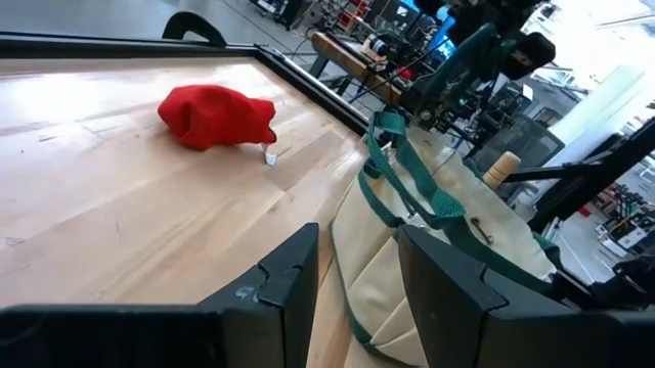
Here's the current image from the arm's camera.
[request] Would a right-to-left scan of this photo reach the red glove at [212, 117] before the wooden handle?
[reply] no
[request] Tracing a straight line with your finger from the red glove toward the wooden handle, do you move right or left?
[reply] right
